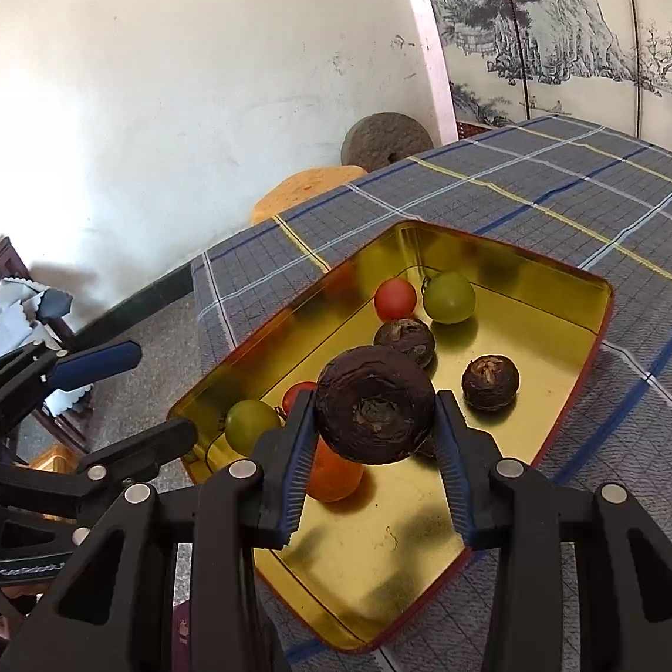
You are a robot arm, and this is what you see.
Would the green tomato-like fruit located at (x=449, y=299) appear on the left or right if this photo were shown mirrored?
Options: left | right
left
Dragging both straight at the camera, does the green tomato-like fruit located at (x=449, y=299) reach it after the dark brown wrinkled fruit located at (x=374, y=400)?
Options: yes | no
yes
